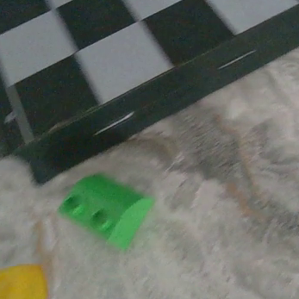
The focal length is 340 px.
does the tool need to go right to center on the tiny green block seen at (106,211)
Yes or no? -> No.
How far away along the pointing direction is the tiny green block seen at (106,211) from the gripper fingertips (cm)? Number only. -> 6.5
